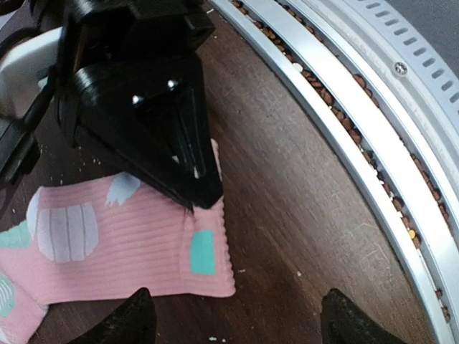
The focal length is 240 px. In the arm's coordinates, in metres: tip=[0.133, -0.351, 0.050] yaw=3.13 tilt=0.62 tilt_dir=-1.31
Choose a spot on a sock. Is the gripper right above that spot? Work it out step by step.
Sock: pixel (104, 238)
Going straight down, the gripper lands at: (251, 281)
Error right in the picture ≈ -0.097 m
Error up in the picture ≈ 0.021 m
Picture right, in the arm's axes = (cos(yaw), sin(yaw)) = (cos(3.13), sin(3.13)) = (-1.000, 0.012)
Picture up, in the arm's axes = (-sin(yaw), cos(yaw)) = (-0.012, -1.000)
Move = error right * picture right + error up * picture up = -0.097 * (-1.000, 0.012) + 0.021 * (-0.012, -1.000) = (0.097, -0.022) m
Target = tip + move = (0.133, -0.351) + (0.097, -0.022) = (0.230, -0.373) m
Distance to move = sqrt(0.097^2 + (-0.022)^2) = 0.099 m
Lined up (within 0.02 m)? 0.099 >= 0.02, so no
